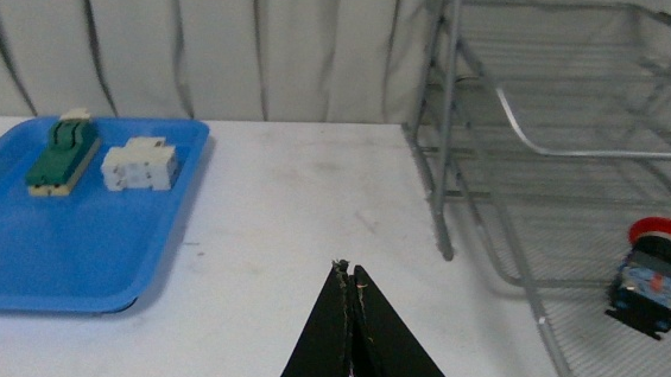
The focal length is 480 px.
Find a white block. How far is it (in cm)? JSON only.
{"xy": [139, 165], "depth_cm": 54.0}
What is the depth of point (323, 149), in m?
0.648
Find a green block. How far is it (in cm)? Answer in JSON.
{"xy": [63, 155], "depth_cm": 56.1}
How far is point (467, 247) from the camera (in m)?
0.485
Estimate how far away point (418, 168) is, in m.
0.608
